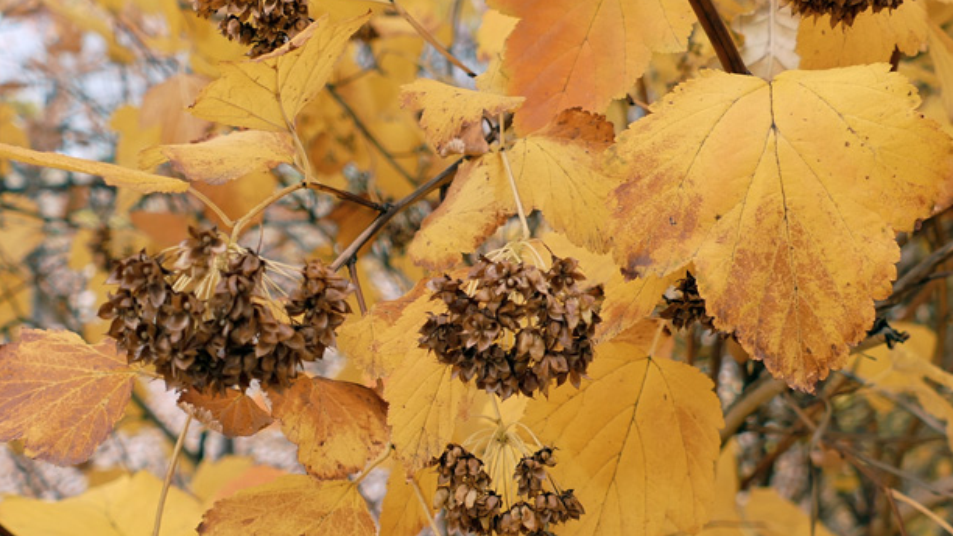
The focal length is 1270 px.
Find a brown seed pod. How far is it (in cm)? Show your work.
Pixel: (223, 313)
Edge pixels: (101, 307), (343, 318)
Span in pixels = √((343 − 101)² + (318 − 307)²) = 242 px
Real span ≈ 3.6 cm
Depth = focal length × real span ÷ span in pixels = 1270 × 3.6 ÷ 242 = 18.9 cm
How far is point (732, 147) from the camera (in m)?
0.19
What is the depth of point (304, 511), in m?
0.21
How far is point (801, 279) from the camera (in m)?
0.18
